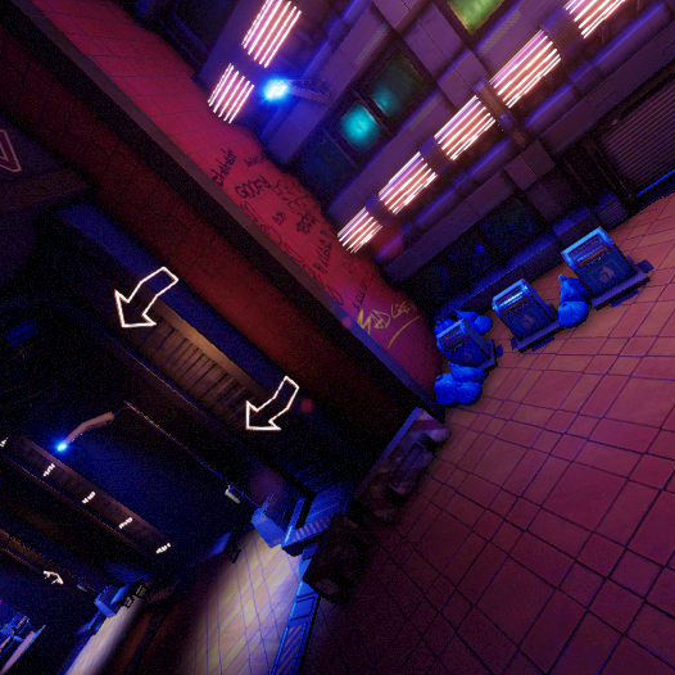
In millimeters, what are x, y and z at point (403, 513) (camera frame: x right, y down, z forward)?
(1379, 3713, 8447)

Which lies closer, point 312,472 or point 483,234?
point 312,472

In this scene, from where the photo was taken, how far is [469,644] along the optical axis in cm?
546

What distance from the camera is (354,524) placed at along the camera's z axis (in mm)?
8538

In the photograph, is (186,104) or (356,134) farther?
(356,134)

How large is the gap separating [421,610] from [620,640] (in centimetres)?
291

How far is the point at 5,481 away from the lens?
53.3 feet

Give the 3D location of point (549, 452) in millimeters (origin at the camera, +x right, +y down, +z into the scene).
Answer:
(3560, 1944, 6873)

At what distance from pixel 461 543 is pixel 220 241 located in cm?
752

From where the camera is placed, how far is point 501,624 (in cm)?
536

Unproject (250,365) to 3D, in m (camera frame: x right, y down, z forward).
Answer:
(-2.06, 0.68, 9.67)

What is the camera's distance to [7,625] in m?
37.7

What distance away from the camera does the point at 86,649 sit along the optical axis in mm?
17404

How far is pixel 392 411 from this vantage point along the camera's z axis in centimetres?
1023

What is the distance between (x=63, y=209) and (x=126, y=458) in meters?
8.91

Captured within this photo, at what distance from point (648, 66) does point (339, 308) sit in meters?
8.06

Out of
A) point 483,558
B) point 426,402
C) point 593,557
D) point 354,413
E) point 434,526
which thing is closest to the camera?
point 593,557

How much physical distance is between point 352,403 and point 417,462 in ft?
7.54

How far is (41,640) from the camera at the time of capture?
25509 millimetres

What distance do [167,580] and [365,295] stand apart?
13.7 meters

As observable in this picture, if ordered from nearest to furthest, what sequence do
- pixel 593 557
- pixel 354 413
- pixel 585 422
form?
pixel 593 557
pixel 585 422
pixel 354 413

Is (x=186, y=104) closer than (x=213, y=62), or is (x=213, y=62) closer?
(x=186, y=104)

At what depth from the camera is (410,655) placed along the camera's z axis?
5.98 metres
